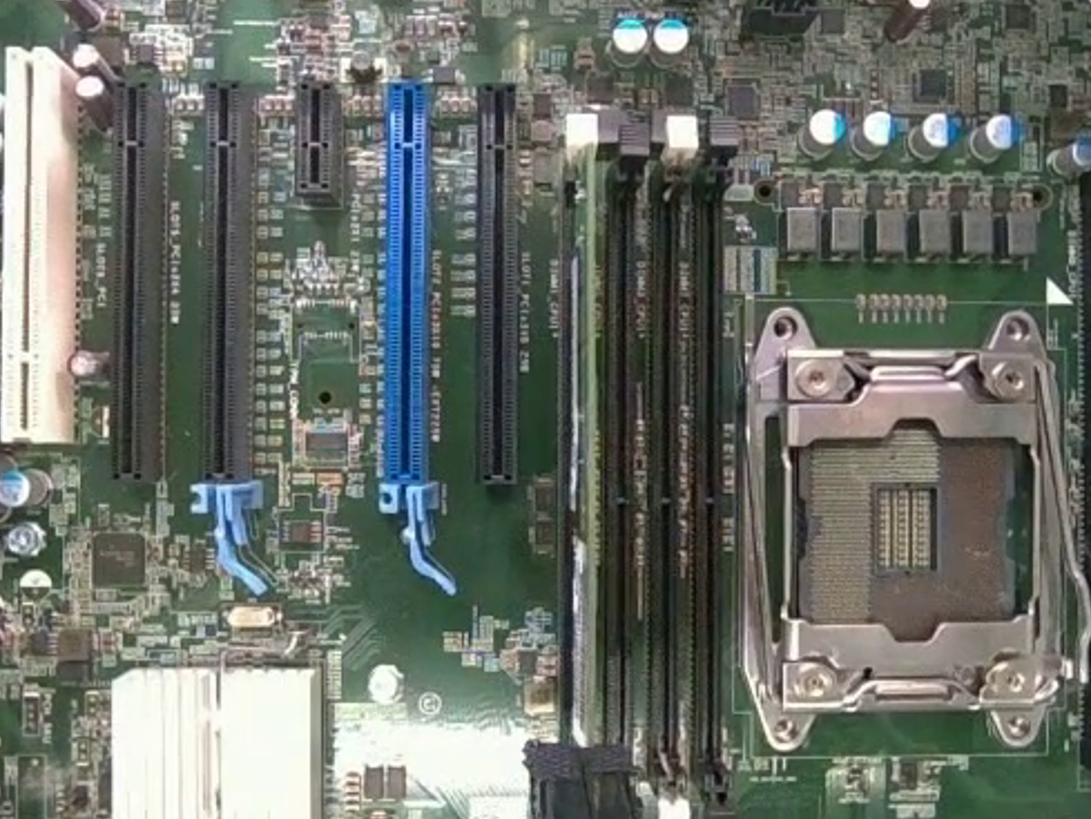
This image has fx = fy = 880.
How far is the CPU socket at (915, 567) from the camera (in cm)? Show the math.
Physical size ≈ 8.4 cm
Opposite edges: (915, 351), (915, 710)
Size in the image = 710 − 351 = 359 px
Distance from the camera = focal length × physical size / size in the image = 880 × 8.4 / 359 = 20.6 cm
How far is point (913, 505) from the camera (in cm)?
20.6
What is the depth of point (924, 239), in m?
0.205
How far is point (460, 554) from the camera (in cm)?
20.6
